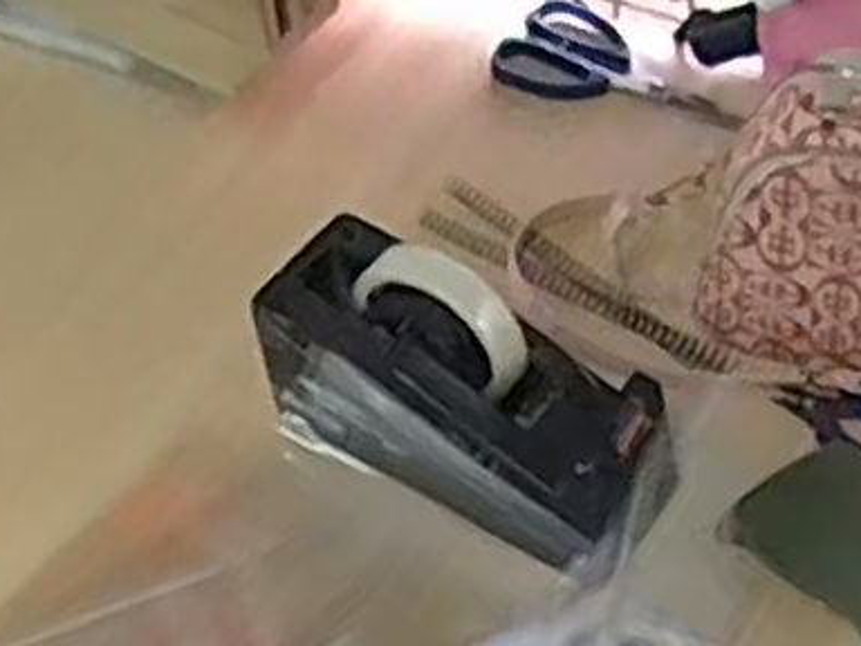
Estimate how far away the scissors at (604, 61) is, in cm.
91.0
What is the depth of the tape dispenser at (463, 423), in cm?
67.5
